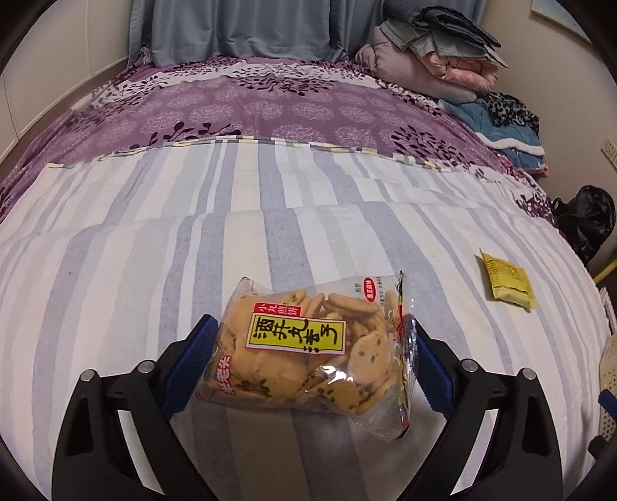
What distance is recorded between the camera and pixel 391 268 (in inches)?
6.36

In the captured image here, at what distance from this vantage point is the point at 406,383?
79 mm

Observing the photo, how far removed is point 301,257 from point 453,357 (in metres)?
0.12

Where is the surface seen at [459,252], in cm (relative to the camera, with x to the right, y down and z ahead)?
(14.1, 0.0, 18.6)

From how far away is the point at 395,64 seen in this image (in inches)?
29.67

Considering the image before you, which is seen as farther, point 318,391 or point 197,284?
point 197,284

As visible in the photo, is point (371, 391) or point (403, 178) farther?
point (403, 178)

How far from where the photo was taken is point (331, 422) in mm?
93

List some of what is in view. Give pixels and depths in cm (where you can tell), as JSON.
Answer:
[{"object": "yellow packet", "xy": [507, 283], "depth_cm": 15.3}, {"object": "black bag", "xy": [586, 220]}]

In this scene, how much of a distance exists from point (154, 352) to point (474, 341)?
8.01 inches

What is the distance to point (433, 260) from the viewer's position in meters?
0.17

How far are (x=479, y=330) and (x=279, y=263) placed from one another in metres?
0.15

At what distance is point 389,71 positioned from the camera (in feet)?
2.56

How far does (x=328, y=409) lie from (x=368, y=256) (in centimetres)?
11.2

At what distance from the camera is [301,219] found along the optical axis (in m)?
0.19

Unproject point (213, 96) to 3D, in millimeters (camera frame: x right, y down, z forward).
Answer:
(-229, -388, 465)

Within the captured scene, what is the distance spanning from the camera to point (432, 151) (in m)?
0.48

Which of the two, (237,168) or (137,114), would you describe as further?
(137,114)
